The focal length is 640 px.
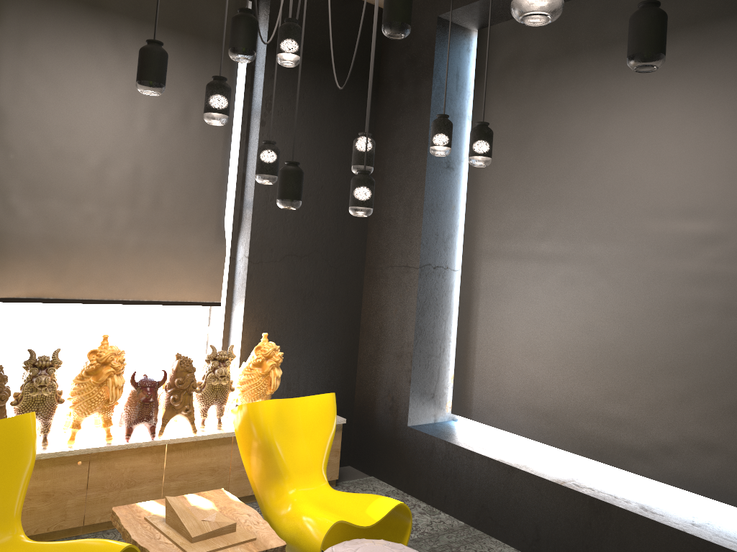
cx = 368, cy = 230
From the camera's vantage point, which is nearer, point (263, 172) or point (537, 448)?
point (263, 172)

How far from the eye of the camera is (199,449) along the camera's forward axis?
4.13 m

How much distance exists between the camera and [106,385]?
3690mm

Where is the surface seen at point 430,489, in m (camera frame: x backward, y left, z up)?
(-4.61, -0.45, -1.88)

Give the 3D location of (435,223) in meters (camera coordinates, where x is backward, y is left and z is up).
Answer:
(-5.01, -0.53, 0.05)

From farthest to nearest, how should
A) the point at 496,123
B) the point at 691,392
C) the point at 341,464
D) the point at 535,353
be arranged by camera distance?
the point at 341,464
the point at 496,123
the point at 535,353
the point at 691,392

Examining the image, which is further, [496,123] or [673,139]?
[496,123]

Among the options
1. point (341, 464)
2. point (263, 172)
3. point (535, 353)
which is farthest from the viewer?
point (341, 464)

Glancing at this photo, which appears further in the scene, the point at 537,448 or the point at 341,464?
the point at 341,464

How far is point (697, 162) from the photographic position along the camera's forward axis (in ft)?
12.3

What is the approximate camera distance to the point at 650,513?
11.2 ft

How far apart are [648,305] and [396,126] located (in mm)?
2422

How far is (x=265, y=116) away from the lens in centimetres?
485

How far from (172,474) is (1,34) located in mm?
2940

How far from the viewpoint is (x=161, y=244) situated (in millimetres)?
4579

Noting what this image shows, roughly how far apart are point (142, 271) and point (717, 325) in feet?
12.1

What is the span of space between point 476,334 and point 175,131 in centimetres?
274

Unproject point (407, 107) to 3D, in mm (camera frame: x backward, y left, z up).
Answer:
(-5192, -320, 1000)

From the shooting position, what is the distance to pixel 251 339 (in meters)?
4.80

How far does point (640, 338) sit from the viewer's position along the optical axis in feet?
12.8

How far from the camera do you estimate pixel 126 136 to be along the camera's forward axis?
4431mm

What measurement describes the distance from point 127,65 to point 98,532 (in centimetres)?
302

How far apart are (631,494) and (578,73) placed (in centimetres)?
273
